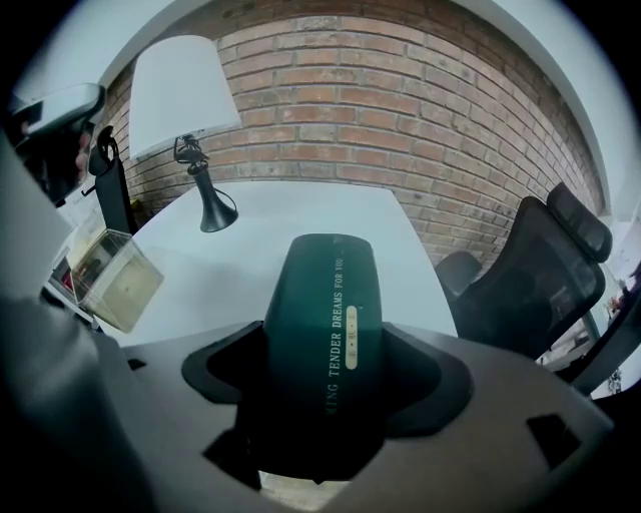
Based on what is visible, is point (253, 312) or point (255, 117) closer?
point (253, 312)

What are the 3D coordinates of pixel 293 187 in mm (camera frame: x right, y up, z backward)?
(-86, 210, -461)

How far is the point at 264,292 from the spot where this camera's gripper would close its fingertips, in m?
0.12

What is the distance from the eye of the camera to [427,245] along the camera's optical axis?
0.64 meters

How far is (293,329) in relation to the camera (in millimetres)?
94

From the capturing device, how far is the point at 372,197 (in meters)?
0.42

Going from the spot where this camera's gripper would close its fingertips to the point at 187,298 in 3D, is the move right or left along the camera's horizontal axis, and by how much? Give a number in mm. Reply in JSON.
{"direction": "left", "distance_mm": 196}

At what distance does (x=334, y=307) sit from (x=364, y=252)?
0.170ft

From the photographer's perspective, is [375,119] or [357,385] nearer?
[357,385]

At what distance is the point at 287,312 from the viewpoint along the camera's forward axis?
0.326 ft

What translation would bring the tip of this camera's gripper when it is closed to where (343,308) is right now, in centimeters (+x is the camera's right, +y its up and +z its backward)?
(2.2, 1.5, 0.7)

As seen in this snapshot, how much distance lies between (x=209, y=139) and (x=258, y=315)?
2.084 feet

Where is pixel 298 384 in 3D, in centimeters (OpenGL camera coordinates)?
(-1.3, -7.7, -7.3)

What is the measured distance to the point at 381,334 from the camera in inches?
3.70

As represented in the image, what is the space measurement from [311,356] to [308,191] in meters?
0.44

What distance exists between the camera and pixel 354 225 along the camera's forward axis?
1.044 ft

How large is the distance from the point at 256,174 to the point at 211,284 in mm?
458

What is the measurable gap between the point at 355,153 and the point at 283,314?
1.654ft

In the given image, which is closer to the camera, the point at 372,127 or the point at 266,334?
the point at 266,334

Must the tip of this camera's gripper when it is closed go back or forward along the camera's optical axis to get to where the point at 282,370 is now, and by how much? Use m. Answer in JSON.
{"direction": "back", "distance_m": 0.029}

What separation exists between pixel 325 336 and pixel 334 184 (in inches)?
19.27

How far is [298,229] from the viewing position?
303 millimetres

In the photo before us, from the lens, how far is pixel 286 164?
47.3 centimetres

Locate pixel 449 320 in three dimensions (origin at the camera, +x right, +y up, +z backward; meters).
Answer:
(0.180, -0.094, -0.166)

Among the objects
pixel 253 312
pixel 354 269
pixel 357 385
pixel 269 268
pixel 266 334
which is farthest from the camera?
pixel 269 268

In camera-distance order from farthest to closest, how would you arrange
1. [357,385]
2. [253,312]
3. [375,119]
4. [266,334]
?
[375,119], [253,312], [266,334], [357,385]

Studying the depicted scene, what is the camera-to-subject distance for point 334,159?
0.45 meters
